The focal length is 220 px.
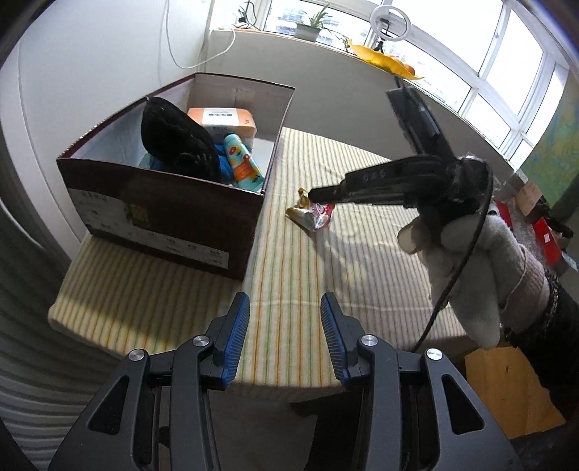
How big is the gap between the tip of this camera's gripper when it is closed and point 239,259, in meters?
0.057

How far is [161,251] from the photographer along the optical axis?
0.586 feet

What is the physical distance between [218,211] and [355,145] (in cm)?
74.6

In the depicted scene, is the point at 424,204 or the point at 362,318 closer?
the point at 424,204

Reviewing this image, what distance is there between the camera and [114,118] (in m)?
0.154

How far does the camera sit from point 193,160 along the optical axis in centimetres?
15.5

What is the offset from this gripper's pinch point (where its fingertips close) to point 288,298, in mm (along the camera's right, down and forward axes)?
(3, 17, 68)

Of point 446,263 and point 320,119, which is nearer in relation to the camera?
point 446,263

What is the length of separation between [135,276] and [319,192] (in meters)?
0.198

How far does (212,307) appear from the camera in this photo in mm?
175

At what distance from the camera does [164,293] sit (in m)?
0.169

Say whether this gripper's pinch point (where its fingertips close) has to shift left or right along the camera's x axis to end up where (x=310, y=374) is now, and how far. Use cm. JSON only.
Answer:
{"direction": "right", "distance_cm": 2.1}

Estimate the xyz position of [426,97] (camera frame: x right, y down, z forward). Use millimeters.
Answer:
(494, -501, 540)

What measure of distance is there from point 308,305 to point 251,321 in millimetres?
56

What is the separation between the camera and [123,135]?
183mm

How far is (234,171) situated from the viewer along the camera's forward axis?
0.262 meters

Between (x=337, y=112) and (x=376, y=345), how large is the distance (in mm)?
752

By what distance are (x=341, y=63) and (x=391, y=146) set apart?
0.361 metres

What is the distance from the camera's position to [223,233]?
148 mm

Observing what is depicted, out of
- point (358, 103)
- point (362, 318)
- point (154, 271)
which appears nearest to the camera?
point (154, 271)

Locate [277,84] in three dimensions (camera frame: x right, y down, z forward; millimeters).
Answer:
(-13, -261, 305)

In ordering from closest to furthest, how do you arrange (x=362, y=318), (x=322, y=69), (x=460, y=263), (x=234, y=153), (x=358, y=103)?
(x=460, y=263), (x=362, y=318), (x=234, y=153), (x=322, y=69), (x=358, y=103)

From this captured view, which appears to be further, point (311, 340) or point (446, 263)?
point (311, 340)

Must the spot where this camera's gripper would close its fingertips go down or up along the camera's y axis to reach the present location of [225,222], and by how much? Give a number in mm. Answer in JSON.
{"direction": "up", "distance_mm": 47}

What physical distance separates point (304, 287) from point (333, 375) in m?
0.088

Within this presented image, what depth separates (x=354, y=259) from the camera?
24.7 cm

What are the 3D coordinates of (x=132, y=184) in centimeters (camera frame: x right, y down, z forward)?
(-10.2, -3.8, 12.1)
